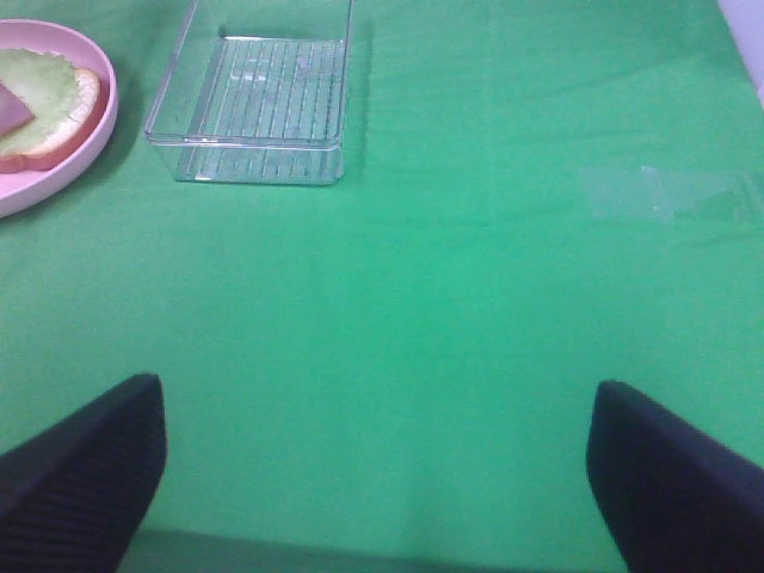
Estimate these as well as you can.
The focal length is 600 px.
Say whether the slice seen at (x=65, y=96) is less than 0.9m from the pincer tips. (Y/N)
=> Y
